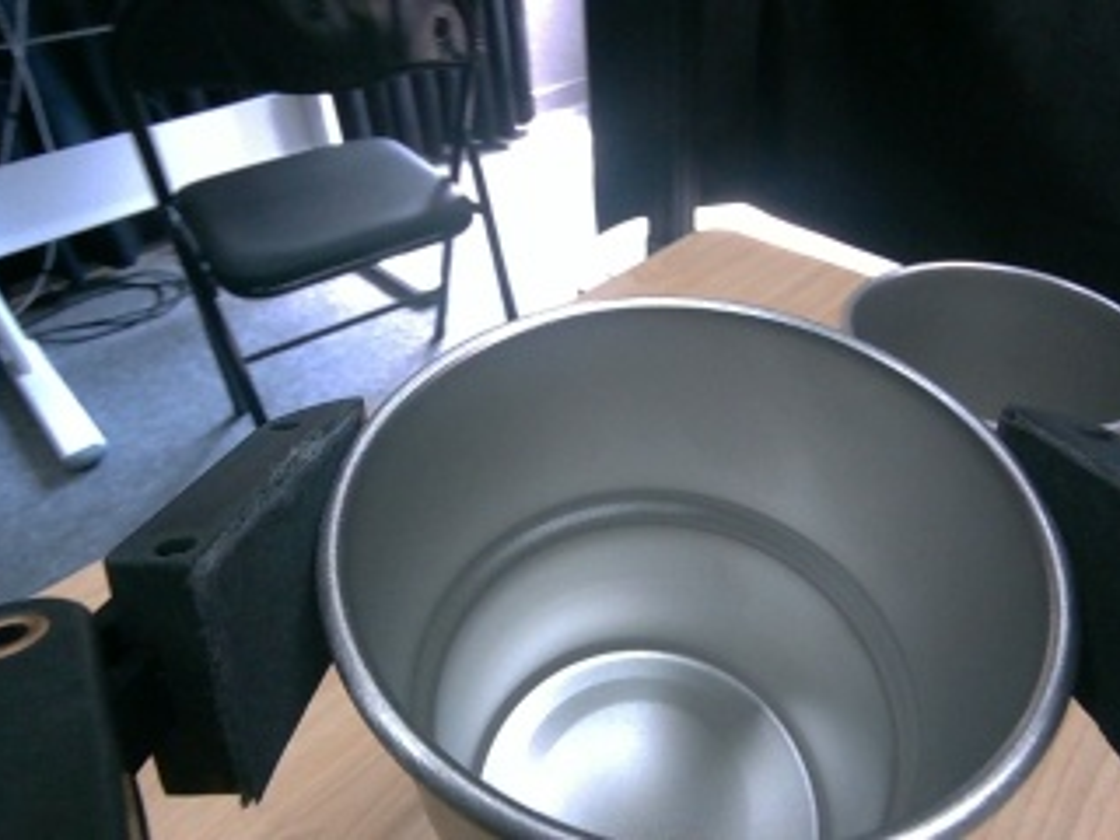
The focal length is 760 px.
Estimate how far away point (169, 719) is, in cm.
6.8
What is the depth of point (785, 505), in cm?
11.8
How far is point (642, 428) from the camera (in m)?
0.118
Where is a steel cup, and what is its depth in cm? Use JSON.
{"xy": [687, 579], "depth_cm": 12.8}
